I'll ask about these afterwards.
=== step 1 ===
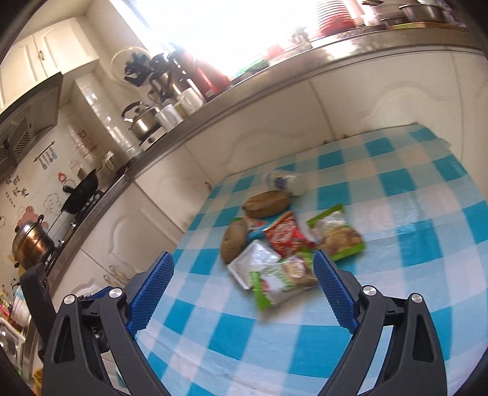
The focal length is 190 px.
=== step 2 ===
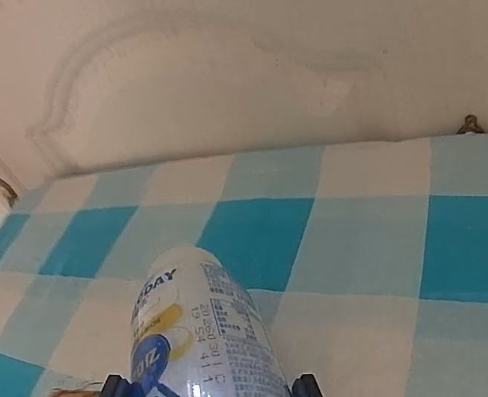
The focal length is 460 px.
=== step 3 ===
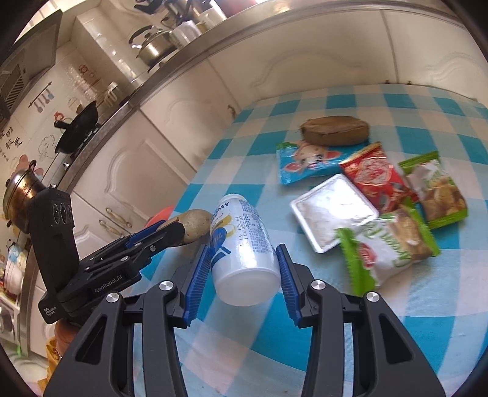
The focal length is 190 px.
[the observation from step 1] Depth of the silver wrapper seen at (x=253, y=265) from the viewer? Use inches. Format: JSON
{"answer_in": 9.8}

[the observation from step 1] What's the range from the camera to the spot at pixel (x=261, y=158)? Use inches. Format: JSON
{"answer_in": 19.9}

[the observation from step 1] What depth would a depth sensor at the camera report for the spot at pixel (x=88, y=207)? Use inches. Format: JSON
{"answer_in": 28.9}

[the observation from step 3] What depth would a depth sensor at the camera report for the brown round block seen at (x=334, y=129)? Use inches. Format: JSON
{"answer_in": 7.2}

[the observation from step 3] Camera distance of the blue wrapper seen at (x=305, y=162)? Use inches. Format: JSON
{"answer_in": 7.9}

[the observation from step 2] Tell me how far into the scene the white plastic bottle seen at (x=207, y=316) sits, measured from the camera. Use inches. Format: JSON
{"answer_in": 4.6}

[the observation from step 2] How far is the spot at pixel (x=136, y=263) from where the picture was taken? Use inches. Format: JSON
{"answer_in": 9.3}

